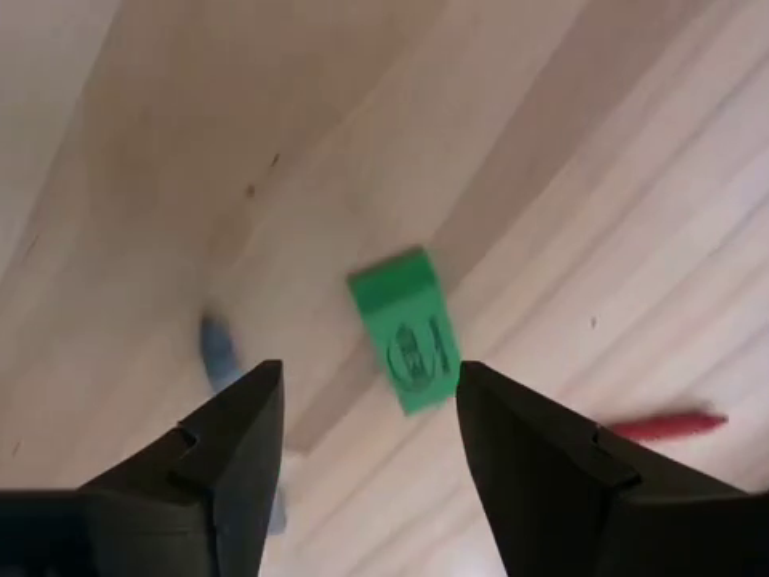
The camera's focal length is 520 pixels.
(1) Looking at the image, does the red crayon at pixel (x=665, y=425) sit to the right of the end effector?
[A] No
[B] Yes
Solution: [B] Yes
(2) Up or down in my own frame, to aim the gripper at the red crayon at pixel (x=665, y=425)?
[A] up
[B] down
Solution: [B] down
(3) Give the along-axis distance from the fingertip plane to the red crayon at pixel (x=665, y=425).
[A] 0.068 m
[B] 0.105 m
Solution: [A] 0.068 m
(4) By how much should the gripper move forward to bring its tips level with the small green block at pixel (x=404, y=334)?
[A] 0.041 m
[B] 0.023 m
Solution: [B] 0.023 m
